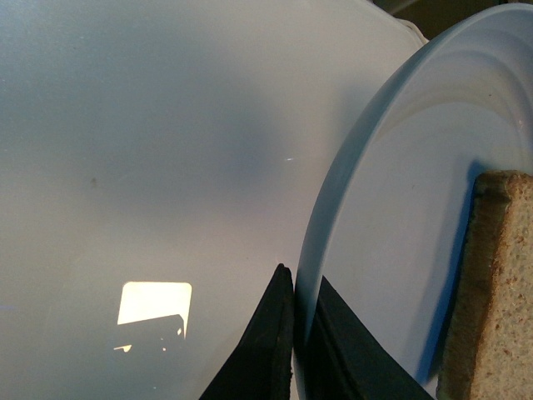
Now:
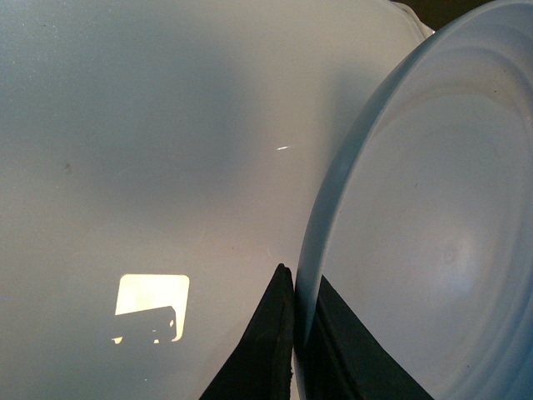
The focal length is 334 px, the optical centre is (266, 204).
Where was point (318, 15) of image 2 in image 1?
[328, 34]
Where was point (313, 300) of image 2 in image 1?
on the gripper
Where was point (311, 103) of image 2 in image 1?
[322, 118]
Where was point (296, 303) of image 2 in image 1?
on the gripper
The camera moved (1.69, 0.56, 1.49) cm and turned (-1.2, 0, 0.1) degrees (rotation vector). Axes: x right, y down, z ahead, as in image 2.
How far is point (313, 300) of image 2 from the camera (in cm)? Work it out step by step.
Match in image 1: it moves with the camera, so can't triangulate
Estimated depth ≈ 8.2 cm
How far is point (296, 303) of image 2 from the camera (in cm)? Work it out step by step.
Match in image 1: it moves with the camera, so can't triangulate
Estimated depth ≈ 8.3 cm
